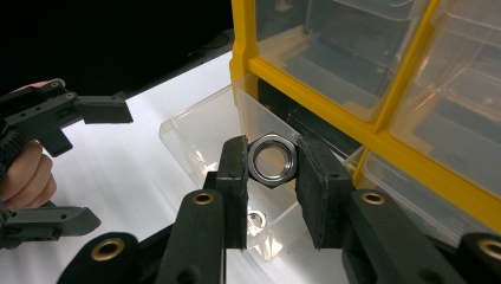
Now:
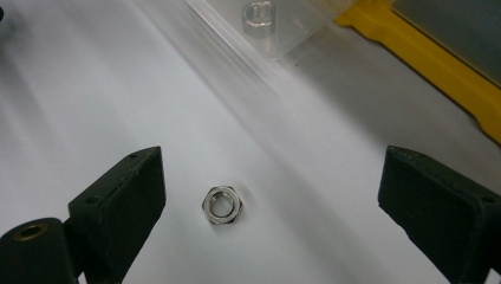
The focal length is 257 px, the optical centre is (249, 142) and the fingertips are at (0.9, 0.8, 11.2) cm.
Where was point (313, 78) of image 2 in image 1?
[304, 268]
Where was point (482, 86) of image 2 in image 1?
out of view
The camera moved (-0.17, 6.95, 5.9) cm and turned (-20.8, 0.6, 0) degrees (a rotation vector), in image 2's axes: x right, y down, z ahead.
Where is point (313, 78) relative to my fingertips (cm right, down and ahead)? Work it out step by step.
Same point in image 1: (304, 268)
Lens distortion: small
With the camera's turn undone = (304, 268) rotated by (20.8, -0.6, 0) degrees = (296, 166)
Disparity in y = 166 − 78 = 88 px
Pixels from centre = 166 − 142 = 24 px
Depth = (focal length × move down − pixels from centre × move ahead) / disparity = (257 × 6.95 − 24 × 5.9) / 88 = (1786.15 − 141.6) / 88 = 1644.55 / 88 = 18.7 cm
Right of the camera = (x − centre x) × depth / focal length = (313 − 249) × 18.7 / 257 = 4.7 cm
Down from the camera = (y − centre y) × depth / focal length = (78 − 142) × 18.7 / 257 = -4.7 cm
From the fingertips = (right, down, depth) − fingertips = (4.7, -4.7, 18.7) − (0.9, 0.8, 11.2) = (3.8, -5.5, 7.5) cm
If I closed now, would that point be between the fingertips? no
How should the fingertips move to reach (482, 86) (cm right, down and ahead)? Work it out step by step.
Same point in image 1: out of view, so can't triangulate
Estimated depth ≈ 15.0 cm
Right of the camera = (x − centre x) × depth / focal length = (482 − 249) × 15.0 / 257 = 13.6 cm
Down from the camera = (y − centre y) × depth / focal length = (86 − 142) × 15.0 / 257 = -3.3 cm
From the fingertips = (right, down, depth) − fingertips = (13.6, -3.3, 15.0) − (0.9, 0.8, 11.2) = (12.7, -4.1, 3.8) cm
If I closed now, would that point be between the fingertips? no
